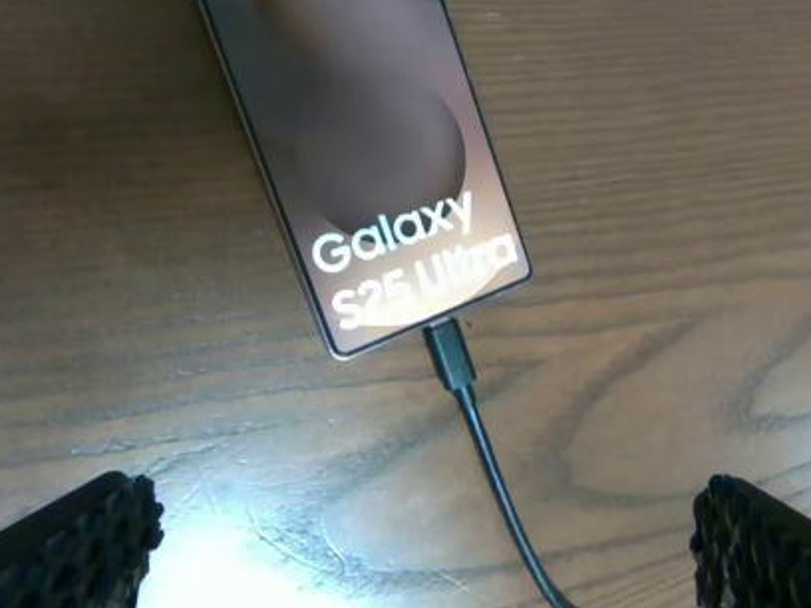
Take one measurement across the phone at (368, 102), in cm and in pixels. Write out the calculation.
Physical size ≈ 7.6 cm
Opposite edges: (253, 145), (464, 67)
Size in pixels = √((464 - 253)² + (145 - 67)²) = 225 px
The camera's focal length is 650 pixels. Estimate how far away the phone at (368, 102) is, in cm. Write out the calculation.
Distance = focal length · physical size / size in pixels = 650 · 7.6 / 225 = 22.0 cm
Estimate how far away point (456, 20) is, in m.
0.231
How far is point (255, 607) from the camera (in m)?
0.202
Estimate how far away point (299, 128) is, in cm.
20.0
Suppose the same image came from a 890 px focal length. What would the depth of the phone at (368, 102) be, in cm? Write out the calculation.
Distance = focal length · physical size / size in pixels = 890 · 7.6 / 225 = 30.1 cm
